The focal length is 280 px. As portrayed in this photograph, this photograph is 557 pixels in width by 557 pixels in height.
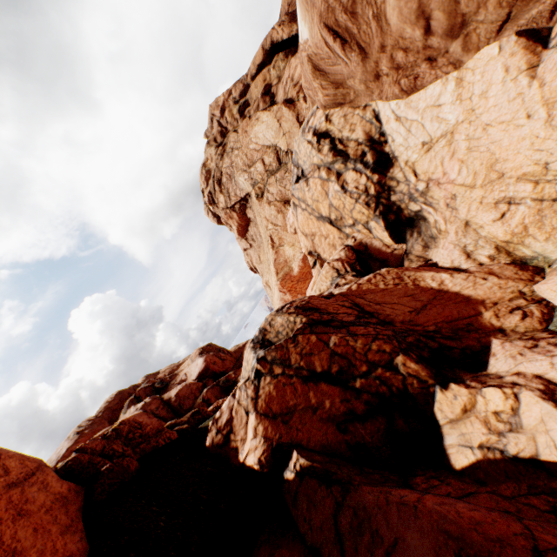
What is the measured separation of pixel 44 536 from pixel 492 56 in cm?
1761

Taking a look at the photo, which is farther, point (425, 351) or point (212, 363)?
point (212, 363)

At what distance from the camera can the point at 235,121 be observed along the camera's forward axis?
113ft

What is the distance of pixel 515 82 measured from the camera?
8.20 meters

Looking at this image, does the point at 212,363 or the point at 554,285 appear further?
the point at 212,363

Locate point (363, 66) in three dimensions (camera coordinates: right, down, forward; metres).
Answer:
(3.60, -8.99, 11.82)

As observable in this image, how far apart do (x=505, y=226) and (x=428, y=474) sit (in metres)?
7.47

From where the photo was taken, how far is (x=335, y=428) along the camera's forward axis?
6945 millimetres

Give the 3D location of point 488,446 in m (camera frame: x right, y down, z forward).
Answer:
(3.93, 3.13, 5.21)

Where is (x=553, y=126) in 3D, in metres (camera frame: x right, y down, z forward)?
(7.37, -4.06, 7.45)

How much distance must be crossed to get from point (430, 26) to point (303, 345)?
11.4m

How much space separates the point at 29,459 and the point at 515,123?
1701 cm

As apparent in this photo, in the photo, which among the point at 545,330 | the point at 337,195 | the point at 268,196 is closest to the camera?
the point at 545,330

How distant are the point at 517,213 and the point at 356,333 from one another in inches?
238

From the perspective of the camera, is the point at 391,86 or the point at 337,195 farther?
the point at 337,195

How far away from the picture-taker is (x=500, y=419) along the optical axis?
5.32m

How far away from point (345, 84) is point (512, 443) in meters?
14.8

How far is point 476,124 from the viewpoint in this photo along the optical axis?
9531mm

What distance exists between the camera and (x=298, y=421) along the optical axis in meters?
7.24

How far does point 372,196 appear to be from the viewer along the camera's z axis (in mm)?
12883

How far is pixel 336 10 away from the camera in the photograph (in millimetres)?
11062

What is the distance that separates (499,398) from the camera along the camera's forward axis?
547 cm

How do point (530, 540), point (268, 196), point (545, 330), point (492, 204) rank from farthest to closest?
1. point (268, 196)
2. point (492, 204)
3. point (545, 330)
4. point (530, 540)
